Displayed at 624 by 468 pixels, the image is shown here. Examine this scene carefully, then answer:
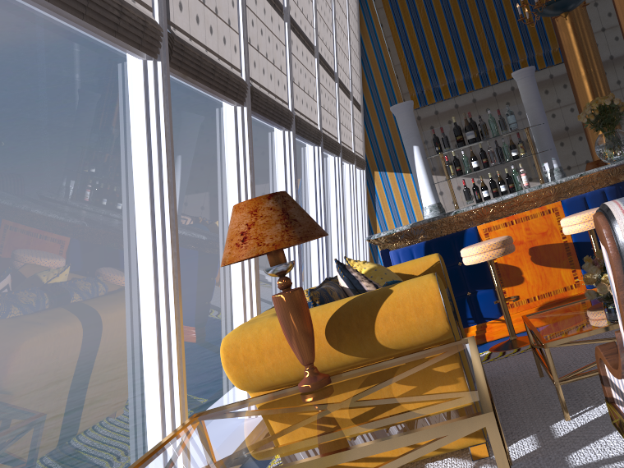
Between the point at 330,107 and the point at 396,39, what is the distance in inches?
151

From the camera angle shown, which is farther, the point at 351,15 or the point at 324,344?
the point at 351,15

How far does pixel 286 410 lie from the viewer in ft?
5.93

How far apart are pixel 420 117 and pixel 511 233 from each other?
693 centimetres

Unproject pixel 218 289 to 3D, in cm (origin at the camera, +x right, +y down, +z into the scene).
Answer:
(-288, 173, 2297)

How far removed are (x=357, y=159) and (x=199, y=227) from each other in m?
12.5

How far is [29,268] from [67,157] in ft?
11.4

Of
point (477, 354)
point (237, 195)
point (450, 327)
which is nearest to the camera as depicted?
point (477, 354)

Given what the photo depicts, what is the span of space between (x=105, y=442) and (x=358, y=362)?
1948cm

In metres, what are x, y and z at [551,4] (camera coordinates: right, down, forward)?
(2.85, -2.74, 8.54)

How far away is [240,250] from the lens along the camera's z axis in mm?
2756

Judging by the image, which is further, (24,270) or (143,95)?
(24,270)

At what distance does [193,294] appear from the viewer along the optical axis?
22.4 m

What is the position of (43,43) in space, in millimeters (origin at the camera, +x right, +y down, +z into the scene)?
(-8089, -5761, 22824)

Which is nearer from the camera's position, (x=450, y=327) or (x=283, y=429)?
(x=283, y=429)

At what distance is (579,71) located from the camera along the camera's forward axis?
10.1 m

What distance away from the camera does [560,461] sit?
9.10ft

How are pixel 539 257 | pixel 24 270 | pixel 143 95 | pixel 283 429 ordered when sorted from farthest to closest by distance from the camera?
pixel 24 270 > pixel 539 257 > pixel 143 95 > pixel 283 429

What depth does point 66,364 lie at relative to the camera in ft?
66.6

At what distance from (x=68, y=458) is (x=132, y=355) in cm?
314

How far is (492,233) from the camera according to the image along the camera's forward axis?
221 inches

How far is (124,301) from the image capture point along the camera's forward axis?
69.6 ft

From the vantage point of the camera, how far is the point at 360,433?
2902 millimetres
